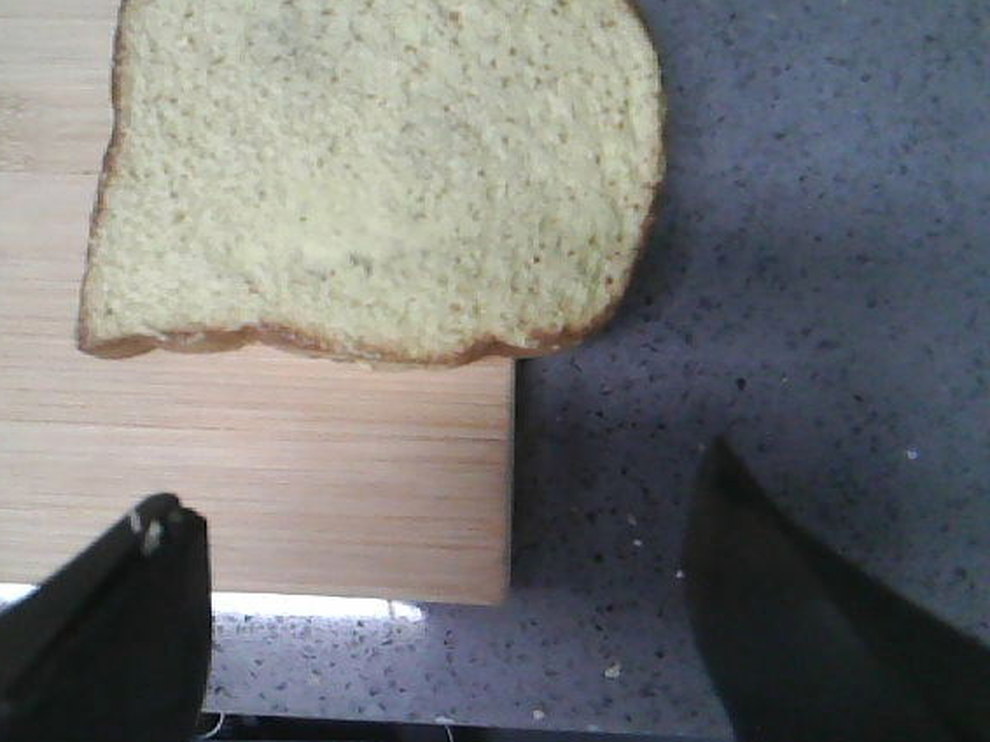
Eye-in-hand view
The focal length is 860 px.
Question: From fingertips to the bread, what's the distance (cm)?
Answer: The Euclidean distance from the gripper fingertips to the bread is 12.5 cm.

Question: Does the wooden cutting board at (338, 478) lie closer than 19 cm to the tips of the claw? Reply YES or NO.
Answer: YES.

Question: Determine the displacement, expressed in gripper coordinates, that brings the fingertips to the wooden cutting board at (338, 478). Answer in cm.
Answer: Measured from the fingertips in the end effector's frame, the wooden cutting board at (338, 478) lies 2.6 cm left, 4.7 cm down and 9.6 cm forward.

